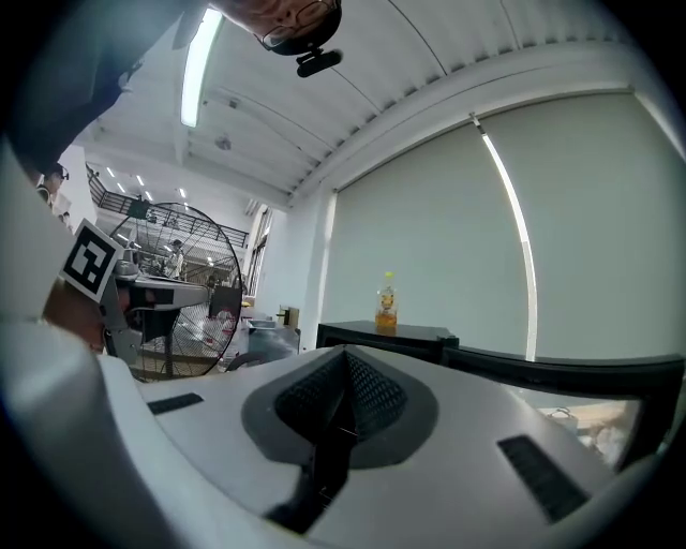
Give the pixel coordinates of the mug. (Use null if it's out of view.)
null
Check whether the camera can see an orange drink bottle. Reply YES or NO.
YES.
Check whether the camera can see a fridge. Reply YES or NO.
NO.
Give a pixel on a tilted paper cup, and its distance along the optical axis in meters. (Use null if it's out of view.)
null
